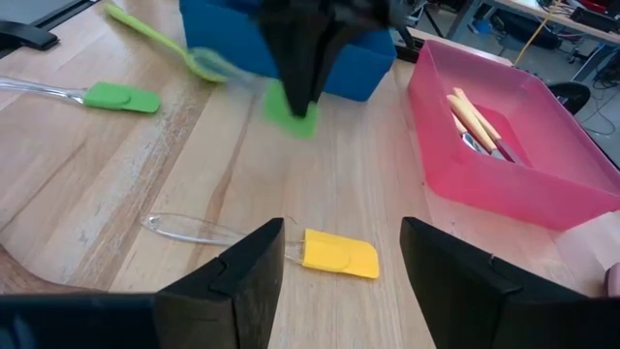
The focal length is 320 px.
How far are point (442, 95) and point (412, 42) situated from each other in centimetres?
23.7

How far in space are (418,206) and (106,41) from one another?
37.8 cm

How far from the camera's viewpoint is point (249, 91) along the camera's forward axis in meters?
0.36

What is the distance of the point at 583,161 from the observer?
13.97 inches

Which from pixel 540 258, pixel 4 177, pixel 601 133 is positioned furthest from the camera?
pixel 601 133

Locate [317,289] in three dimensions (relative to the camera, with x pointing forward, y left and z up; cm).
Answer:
(21.9, -0.3, -7.7)

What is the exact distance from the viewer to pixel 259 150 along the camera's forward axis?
0.29m

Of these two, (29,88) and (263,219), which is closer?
(263,219)

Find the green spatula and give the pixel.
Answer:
(290, 114)

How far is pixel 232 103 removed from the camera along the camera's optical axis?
33.3cm

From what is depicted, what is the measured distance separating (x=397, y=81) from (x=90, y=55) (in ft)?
1.27

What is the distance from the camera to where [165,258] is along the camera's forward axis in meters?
0.20

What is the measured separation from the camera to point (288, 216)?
25.4 centimetres

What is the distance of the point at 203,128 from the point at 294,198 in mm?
110

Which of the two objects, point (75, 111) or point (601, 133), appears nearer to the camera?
point (75, 111)

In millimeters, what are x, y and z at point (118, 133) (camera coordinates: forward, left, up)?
(264, 164, 38)

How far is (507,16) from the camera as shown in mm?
2419

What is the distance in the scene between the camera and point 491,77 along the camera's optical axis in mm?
484
